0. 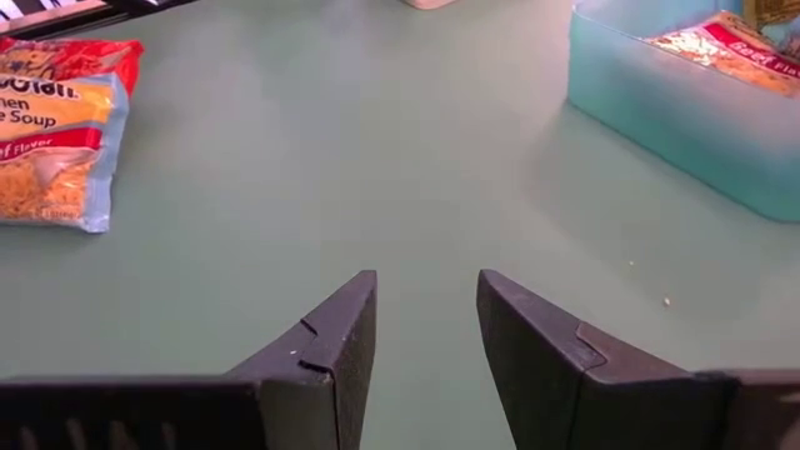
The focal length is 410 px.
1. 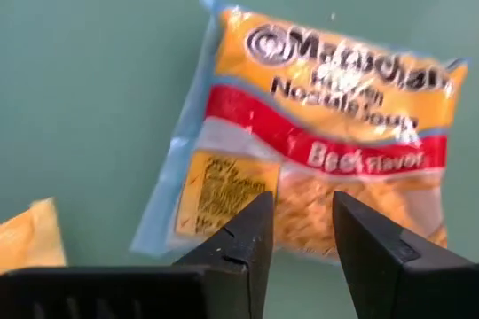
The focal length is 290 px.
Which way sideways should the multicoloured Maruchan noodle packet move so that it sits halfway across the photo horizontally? Left.
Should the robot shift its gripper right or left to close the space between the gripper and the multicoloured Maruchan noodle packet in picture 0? Left.
